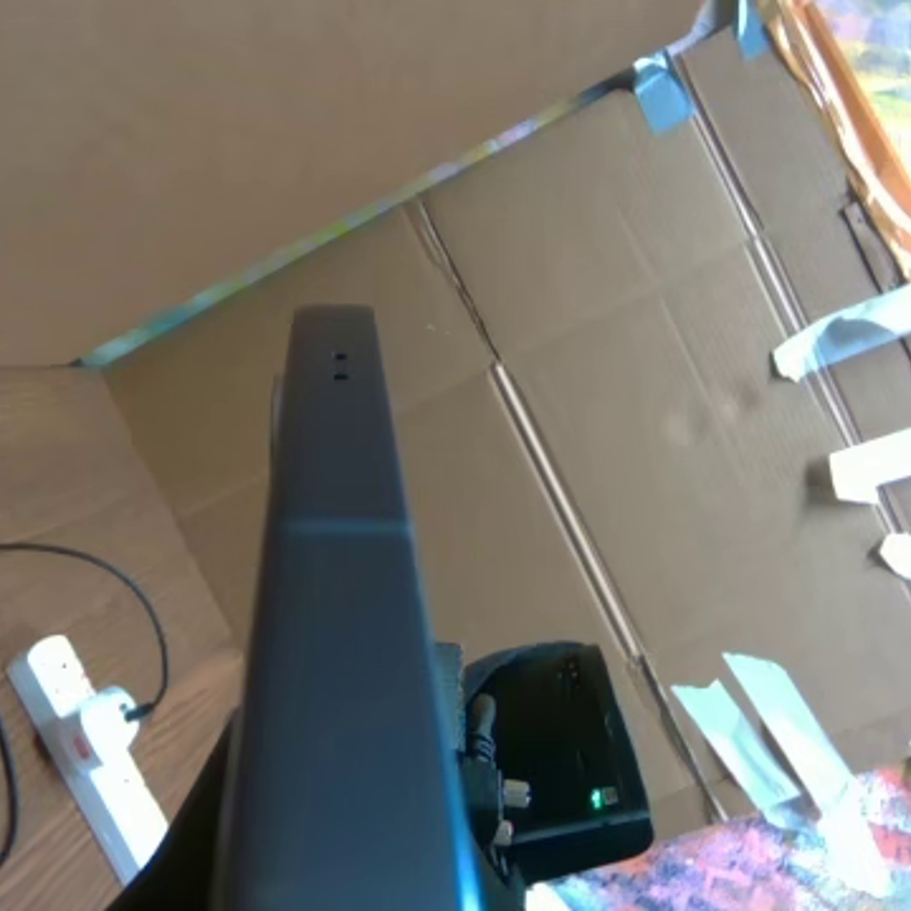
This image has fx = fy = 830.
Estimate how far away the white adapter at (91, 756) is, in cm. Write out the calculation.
Physical span ~ 6.6 cm
Opposite edges: (61, 774), (136, 732)
Span in the image = sqrt((136 - 61)**2 + (774 - 732)**2) = 86 px
Distance from the camera = focal length * physical span / span in the image = 830 * 6.6 / 86 = 63.7 cm
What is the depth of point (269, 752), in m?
0.062
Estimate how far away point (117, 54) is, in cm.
41.4
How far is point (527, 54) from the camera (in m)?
0.694
